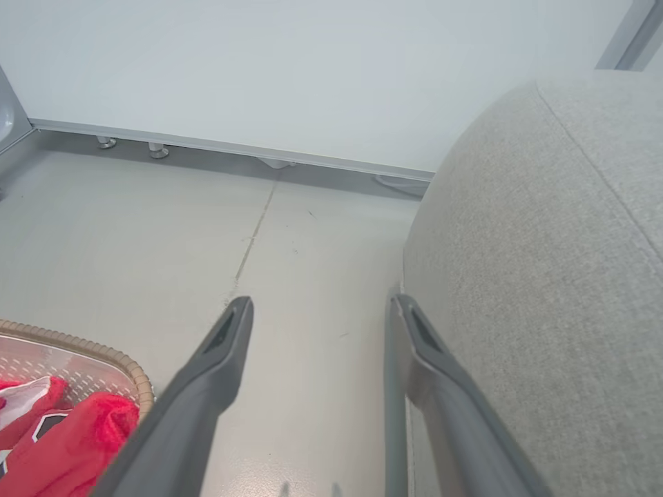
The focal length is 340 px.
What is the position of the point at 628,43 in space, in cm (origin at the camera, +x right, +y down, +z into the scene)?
(40.1, -27.7, 46.1)

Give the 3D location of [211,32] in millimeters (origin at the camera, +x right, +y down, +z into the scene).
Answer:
(-173, -311, 476)

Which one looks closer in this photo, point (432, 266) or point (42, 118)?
point (432, 266)

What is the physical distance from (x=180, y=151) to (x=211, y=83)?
0.226m

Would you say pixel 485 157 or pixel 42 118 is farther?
pixel 42 118

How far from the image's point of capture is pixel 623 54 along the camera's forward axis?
18.51 inches

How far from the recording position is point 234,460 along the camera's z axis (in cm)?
34.3

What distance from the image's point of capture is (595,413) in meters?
0.121

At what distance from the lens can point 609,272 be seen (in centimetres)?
13.8

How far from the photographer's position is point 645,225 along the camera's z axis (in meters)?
0.139

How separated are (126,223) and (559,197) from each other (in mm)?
590

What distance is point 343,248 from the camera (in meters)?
0.561

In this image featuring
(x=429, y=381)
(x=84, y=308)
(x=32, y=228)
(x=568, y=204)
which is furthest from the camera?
(x=32, y=228)

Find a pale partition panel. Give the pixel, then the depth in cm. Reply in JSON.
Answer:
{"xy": [289, 69], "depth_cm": 51.2}

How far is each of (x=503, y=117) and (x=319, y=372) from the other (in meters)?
0.329

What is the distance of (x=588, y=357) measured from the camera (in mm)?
130

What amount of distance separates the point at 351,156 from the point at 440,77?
0.190m

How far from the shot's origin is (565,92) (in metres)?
0.226
